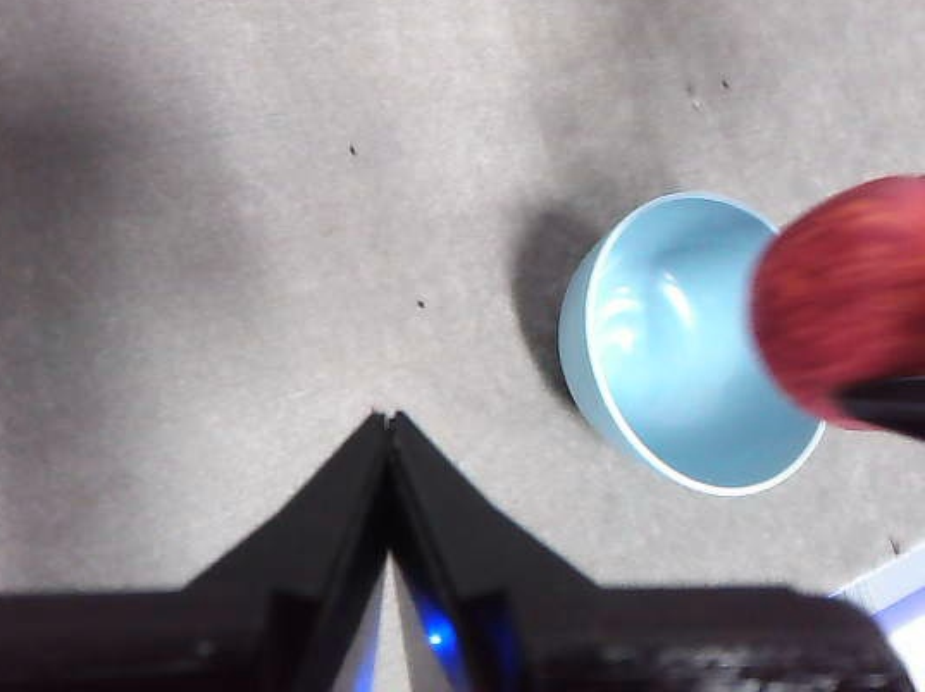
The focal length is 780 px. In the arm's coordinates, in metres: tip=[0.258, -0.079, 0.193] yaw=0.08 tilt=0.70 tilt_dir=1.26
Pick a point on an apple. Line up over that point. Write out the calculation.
Apple: pixel (843, 302)
Where the gripper would land: (240, 491)
Gap right in the picture ~ 0.140 m
Gap up in the picture ~ 0.047 m
Picture right, in the arm's axes = (cos(yaw), sin(yaw)) = (cos(0.08), sin(0.08)) = (0.997, 0.080)
Picture up, in the arm's axes = (-sin(yaw), cos(yaw)) = (-0.080, 0.997)
Move = gap right * picture right + gap up * picture up = 0.140 * (0.997, 0.080) + 0.047 * (-0.080, 0.997) = (0.136, 0.058) m
Goal = tip + move = (0.258, -0.079) + (0.136, 0.058) = (0.394, -0.021) m
Distance to move = sqrt(0.136**2 + 0.058**2) = 0.148 m
Lined up before the move (within 0.02 m)? 0.148 >= 0.02, so no
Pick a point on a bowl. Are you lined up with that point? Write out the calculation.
Bowl: pixel (667, 350)
Where the gripper would land: (240, 491)
Gap right in the picture ~ 0.197 m
Gap up in the picture ~ 0.064 m
Picture right, in the arm's axes = (cos(yaw), sin(yaw)) = (cos(0.08), sin(0.08)) = (0.997, 0.080)
Picture up, in the arm's axes = (-sin(yaw), cos(yaw)) = (-0.080, 0.997)
Move = gap right * picture right + gap up * picture up = 0.197 * (0.997, 0.080) + 0.064 * (-0.080, 0.997) = (0.191, 0.080) m
Goal = tip + move = (0.258, -0.079) + (0.191, 0.080) = (0.449, 0.001) m
Distance to move = sqrt(0.191**2 + 0.080**2) = 0.207 m
Lined up (within 0.02 m)? 0.207 >= 0.02, so no
